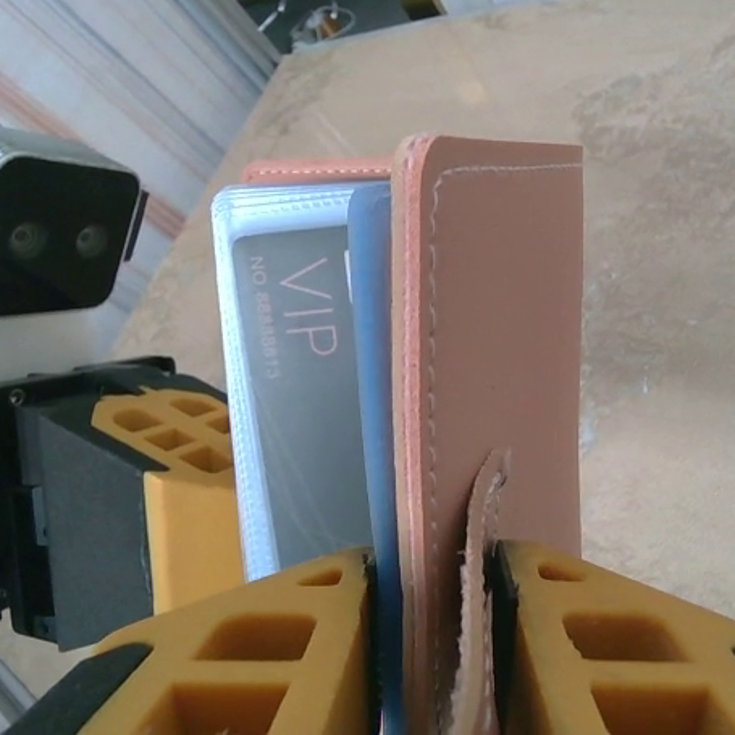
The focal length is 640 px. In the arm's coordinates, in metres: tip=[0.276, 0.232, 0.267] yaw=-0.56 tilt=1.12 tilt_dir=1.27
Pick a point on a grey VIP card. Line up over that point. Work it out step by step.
Grey VIP card: pixel (304, 412)
Spot straight below the gripper: (441, 572)
Offset right in the image ≈ -0.020 m
Offset up in the image ≈ 0.026 m
Image right, in the arm's axes = (cos(yaw), sin(yaw)) = (cos(-0.56), sin(-0.56)) = (0.847, -0.531)
Image up, in the arm's axes = (-sin(yaw), cos(yaw)) = (0.531, 0.847)
Move = offset right × image right + offset up × image up = -0.020 × (0.847, -0.531) + 0.026 × (0.531, 0.847) = (-0.003, 0.033) m
Target = tip + move = (0.276, 0.232) + (-0.003, 0.033) = (0.273, 0.265) m
Length of the move = √((-0.003)² + 0.033²) = 0.033 m
Lined up to begin with (within 0.02 m)? 0.033 ≥ 0.02, so no
